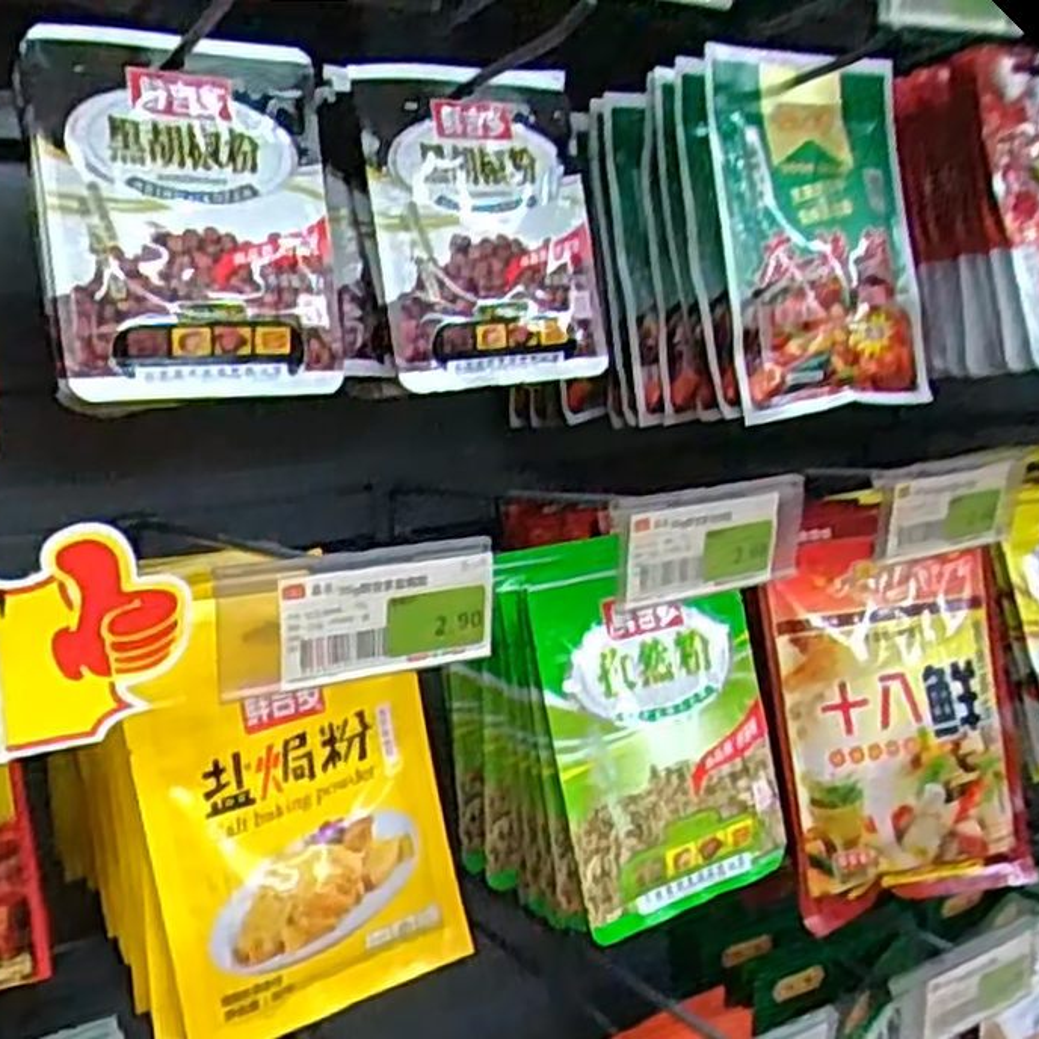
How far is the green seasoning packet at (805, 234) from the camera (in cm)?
60.2
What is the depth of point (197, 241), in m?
0.47
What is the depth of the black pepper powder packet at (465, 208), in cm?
55.8
